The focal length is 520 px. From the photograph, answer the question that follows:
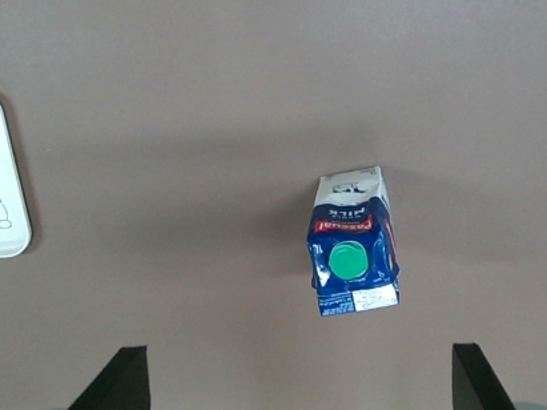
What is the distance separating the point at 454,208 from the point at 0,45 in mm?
586

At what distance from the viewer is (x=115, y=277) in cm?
71.6

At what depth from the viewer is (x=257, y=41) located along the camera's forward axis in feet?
1.96

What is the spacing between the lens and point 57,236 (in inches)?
27.96

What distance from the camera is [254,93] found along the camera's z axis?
2.017 feet

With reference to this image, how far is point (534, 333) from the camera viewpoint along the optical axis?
0.65m

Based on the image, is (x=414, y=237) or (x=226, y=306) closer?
(x=414, y=237)

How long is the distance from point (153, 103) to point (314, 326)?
352mm

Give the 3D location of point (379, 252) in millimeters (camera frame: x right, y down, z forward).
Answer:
(92, 40, 439)

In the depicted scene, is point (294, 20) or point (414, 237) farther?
point (414, 237)

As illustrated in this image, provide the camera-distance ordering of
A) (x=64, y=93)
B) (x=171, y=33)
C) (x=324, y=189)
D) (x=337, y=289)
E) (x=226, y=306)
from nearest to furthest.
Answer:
1. (x=337, y=289)
2. (x=324, y=189)
3. (x=171, y=33)
4. (x=64, y=93)
5. (x=226, y=306)

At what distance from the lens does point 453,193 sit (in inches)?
24.05

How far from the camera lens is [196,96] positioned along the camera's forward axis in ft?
2.06

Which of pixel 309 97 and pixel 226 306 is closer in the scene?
pixel 309 97

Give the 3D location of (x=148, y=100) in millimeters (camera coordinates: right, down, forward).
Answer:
(-150, -128, 638)

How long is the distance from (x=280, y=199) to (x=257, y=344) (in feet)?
0.68

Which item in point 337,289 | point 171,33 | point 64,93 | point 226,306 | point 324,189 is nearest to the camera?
point 337,289

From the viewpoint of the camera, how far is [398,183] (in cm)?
61.8

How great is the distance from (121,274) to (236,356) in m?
0.19

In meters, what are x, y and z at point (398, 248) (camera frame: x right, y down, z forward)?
(0.158, 0.054, 0.642)

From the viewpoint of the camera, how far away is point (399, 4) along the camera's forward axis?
1.831ft

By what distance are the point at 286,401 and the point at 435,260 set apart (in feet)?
0.94

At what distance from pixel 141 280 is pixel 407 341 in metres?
0.36
